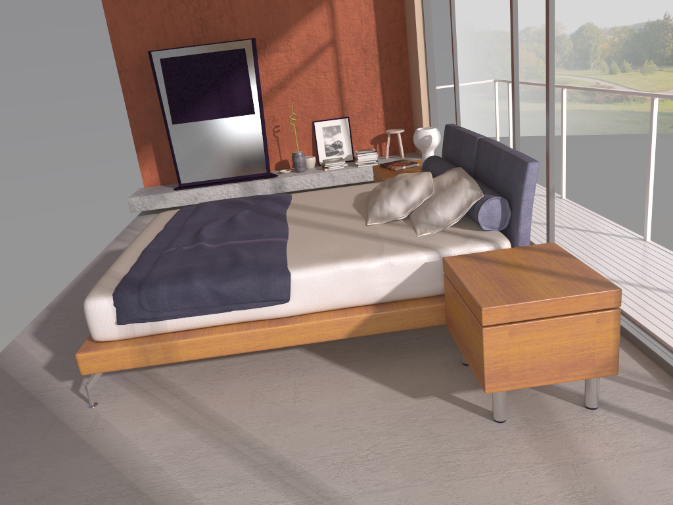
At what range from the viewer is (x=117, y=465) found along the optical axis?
253 centimetres

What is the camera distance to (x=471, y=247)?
297cm

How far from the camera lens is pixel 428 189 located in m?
3.50

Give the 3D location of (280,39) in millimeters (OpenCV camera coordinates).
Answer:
(-663, -2539, 6960)

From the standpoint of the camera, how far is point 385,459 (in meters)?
2.35

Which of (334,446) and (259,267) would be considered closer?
(334,446)

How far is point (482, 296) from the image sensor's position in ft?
7.77

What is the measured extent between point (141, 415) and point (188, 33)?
529cm

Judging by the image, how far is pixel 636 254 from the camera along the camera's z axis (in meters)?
3.89

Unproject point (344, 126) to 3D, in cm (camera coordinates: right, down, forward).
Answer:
(9, -158, 730)

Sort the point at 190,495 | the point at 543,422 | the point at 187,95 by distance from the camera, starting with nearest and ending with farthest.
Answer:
1. the point at 190,495
2. the point at 543,422
3. the point at 187,95

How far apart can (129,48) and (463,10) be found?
19011mm

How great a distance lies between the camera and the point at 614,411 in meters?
2.47

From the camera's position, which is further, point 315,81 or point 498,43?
point 498,43

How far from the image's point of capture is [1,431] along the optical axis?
2894 mm

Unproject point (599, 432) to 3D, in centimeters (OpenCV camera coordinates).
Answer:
(106, 73, 236)

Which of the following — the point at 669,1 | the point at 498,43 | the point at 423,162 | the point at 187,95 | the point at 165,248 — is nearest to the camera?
the point at 165,248

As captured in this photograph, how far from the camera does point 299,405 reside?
9.17 feet

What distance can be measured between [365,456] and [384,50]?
576 centimetres

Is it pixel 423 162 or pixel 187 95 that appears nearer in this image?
pixel 423 162

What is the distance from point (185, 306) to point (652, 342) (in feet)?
7.55

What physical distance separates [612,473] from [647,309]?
1302mm

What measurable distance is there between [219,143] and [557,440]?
542cm
